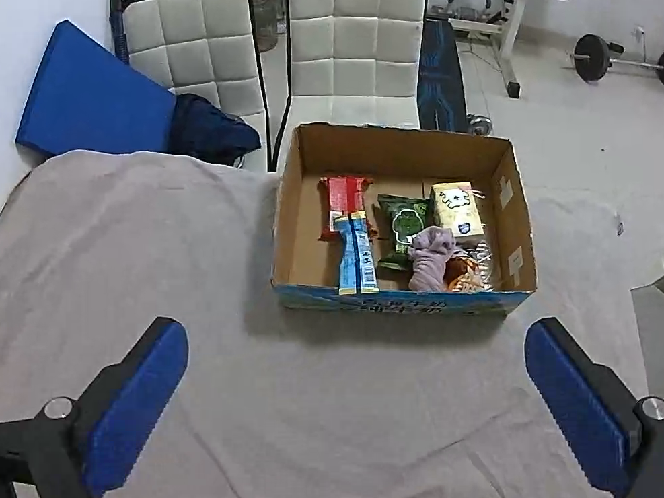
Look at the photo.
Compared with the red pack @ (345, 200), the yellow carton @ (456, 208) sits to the right in the photo.
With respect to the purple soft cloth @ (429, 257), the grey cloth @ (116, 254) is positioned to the left in the frame.
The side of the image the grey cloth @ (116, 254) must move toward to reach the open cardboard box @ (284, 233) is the right.
